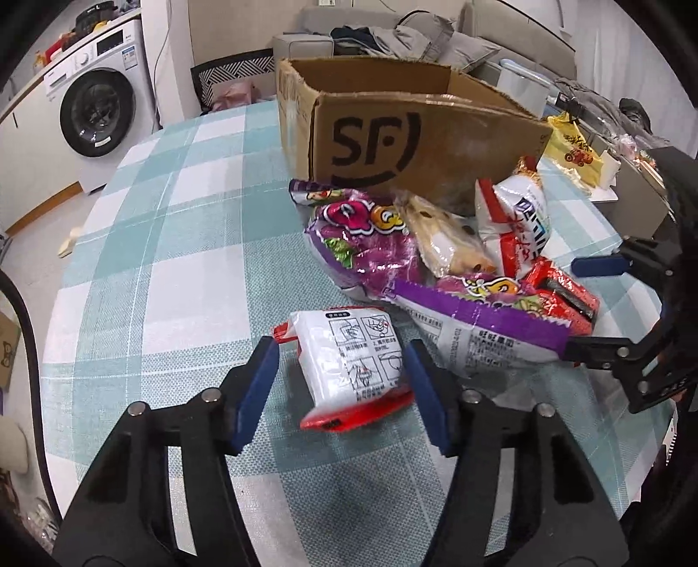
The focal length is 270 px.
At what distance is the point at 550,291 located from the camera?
0.543 ft

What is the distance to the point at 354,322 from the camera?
0.437ft

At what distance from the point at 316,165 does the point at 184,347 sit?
0.16 metres

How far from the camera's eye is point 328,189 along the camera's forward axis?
0.18m

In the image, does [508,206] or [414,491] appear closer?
[414,491]

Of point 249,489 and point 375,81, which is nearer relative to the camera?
point 249,489

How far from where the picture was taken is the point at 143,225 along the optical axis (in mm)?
246

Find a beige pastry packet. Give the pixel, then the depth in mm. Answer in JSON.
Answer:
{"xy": [444, 240], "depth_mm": 170}

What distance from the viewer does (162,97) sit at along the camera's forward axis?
3.714ft

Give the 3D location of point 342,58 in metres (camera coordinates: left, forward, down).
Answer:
(0.000, 0.254, -0.266)

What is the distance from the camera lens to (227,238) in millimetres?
236

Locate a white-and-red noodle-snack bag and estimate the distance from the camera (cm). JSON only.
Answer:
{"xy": [515, 217], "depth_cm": 18.0}

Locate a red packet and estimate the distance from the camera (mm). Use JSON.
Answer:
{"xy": [562, 297], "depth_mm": 154}

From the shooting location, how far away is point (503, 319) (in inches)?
4.13

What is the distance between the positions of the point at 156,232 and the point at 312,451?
0.26m

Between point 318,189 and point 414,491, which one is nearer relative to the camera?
point 414,491

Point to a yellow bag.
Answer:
[575,148]

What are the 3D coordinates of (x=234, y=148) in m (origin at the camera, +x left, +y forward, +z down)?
(0.161, 0.347, -0.186)

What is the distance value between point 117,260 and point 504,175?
417mm

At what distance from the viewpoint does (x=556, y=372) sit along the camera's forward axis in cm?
16.4

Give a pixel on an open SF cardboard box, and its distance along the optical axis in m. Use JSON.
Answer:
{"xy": [392, 130], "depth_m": 0.165}

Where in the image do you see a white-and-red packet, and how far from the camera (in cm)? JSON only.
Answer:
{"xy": [353, 371], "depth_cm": 11.6}

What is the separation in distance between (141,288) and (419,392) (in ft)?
0.78
